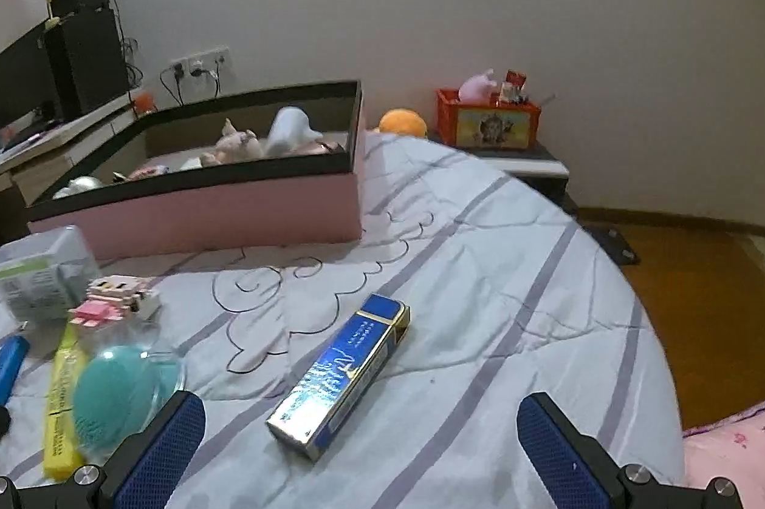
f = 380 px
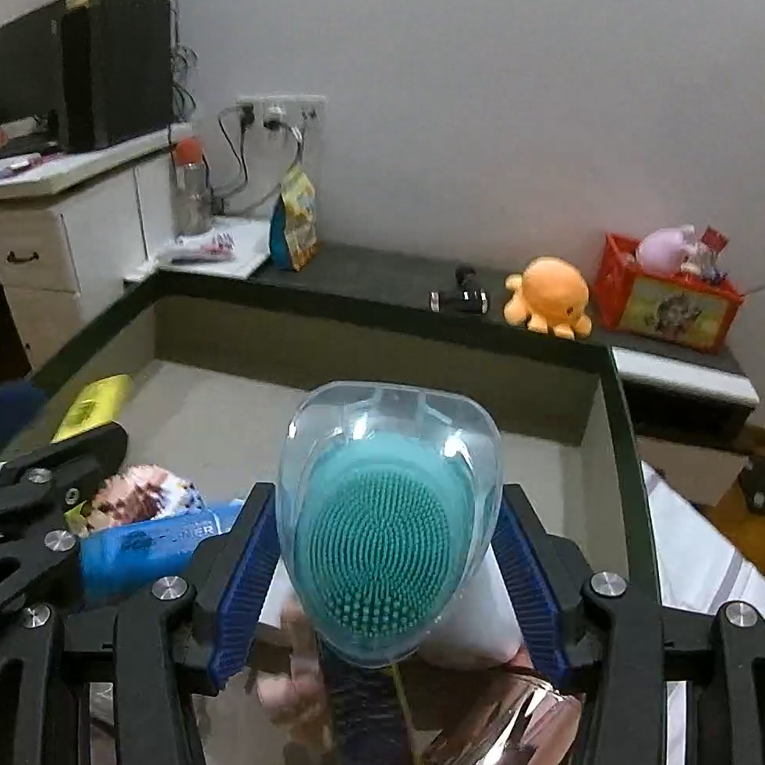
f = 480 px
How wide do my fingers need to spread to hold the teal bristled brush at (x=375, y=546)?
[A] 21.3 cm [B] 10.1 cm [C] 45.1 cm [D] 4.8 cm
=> D
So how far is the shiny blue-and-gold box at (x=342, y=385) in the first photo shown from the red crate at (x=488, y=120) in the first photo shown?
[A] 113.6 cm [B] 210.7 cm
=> A
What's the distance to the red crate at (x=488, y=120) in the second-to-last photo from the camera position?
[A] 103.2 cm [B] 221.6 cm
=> A
